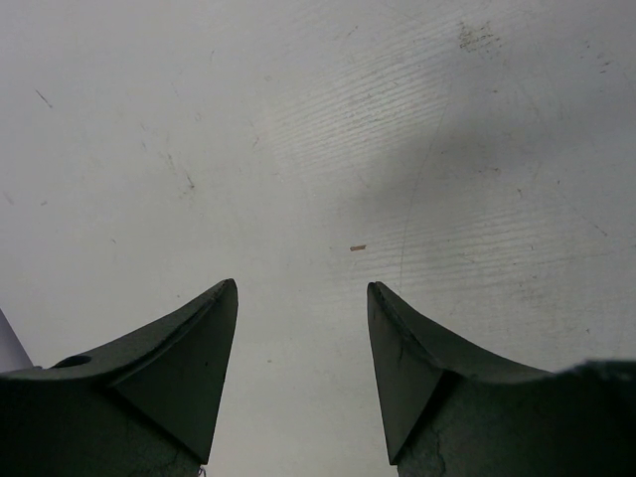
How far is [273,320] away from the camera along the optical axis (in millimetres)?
291

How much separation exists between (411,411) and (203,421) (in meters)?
0.059

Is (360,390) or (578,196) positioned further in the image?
(360,390)

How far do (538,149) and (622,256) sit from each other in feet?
0.237

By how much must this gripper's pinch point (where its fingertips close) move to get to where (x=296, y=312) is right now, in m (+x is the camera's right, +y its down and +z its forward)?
(-0.009, 0.033, 0.132)

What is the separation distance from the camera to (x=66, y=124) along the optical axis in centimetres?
28.9

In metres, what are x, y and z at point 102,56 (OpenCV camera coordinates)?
(-0.143, -0.125, 0.259)

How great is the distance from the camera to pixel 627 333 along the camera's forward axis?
214mm

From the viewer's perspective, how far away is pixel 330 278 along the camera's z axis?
26.3cm

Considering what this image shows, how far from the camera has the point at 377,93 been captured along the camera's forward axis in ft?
0.697

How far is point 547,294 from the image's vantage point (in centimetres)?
22.1

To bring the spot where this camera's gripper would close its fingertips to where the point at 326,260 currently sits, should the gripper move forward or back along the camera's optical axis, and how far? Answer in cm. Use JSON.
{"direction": "forward", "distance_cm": 11.0}

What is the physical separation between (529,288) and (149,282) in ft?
0.905

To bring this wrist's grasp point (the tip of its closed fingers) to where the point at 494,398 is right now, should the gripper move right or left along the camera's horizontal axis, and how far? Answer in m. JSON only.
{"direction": "right", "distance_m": 0.026}

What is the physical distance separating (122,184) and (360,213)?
0.181 m

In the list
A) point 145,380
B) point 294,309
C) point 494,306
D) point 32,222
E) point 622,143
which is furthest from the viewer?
point 32,222

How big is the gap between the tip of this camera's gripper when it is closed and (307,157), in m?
0.113

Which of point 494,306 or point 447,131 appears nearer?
point 447,131

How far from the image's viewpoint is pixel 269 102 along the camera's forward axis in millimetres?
234

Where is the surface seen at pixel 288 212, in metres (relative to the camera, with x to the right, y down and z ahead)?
(-0.018, -0.020, 0.255)

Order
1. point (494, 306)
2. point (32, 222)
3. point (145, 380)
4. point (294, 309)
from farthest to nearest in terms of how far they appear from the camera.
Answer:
point (32, 222)
point (294, 309)
point (494, 306)
point (145, 380)

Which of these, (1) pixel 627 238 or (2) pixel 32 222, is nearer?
(1) pixel 627 238

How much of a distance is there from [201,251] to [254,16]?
16.0 cm

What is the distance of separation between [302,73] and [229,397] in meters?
0.267

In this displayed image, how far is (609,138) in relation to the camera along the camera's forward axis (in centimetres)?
18.6

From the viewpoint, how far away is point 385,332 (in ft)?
0.369

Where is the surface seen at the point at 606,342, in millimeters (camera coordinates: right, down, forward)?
(165, 56, 219)
